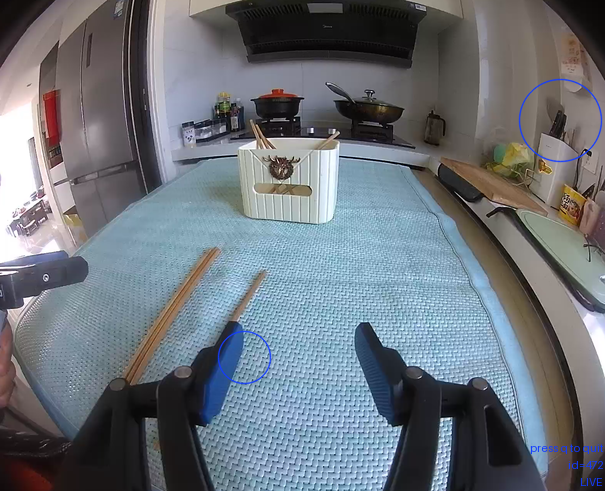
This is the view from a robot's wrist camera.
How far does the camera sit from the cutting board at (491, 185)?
0.415 m
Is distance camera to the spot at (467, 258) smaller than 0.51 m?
Yes
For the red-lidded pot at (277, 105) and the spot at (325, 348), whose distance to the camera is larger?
The red-lidded pot at (277, 105)
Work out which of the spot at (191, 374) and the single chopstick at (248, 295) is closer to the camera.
The spot at (191, 374)
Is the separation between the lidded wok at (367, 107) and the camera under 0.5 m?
No
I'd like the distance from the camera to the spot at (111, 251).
0.335 m
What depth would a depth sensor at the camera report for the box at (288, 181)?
0.357 m
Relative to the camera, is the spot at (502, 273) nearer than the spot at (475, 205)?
Yes
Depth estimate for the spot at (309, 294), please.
0.258 m
